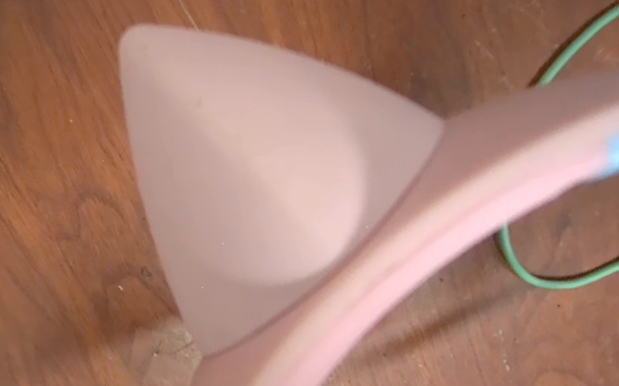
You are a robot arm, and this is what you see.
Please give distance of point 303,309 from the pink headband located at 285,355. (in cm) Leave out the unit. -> 0.6
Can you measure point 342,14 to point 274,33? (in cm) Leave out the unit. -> 2.6
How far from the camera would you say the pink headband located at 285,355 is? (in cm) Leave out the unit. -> 6.2
